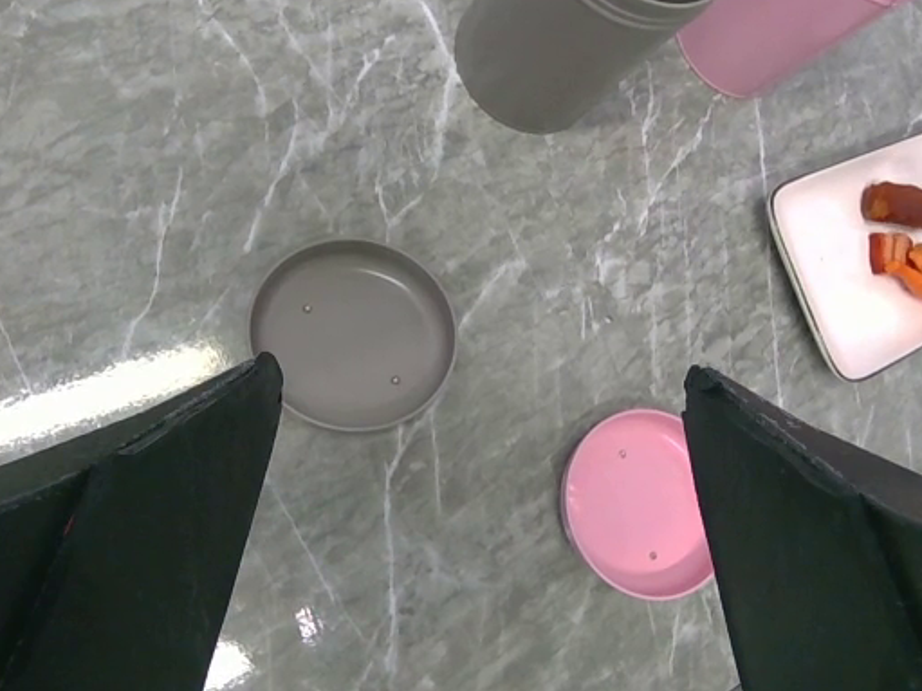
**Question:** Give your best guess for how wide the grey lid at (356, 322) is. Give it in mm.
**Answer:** About 113 millimeters, judging by the image.

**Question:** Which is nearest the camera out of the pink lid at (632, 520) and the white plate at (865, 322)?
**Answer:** Closer: the pink lid

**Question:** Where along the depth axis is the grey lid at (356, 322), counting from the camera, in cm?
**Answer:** Somewhere near 40.6 centimeters.

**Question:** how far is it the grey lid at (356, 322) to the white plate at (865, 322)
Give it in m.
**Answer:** Best guess: 0.382 meters.

